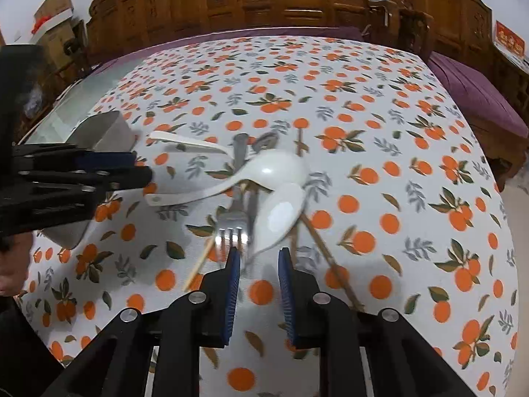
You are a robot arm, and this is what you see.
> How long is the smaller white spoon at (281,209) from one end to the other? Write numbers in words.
sixty-six millimetres
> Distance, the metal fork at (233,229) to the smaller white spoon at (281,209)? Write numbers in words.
forty-five millimetres
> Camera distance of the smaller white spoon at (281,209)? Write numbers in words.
one hundred ninety-two millimetres
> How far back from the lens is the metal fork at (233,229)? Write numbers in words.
one hundred seventy-nine millimetres
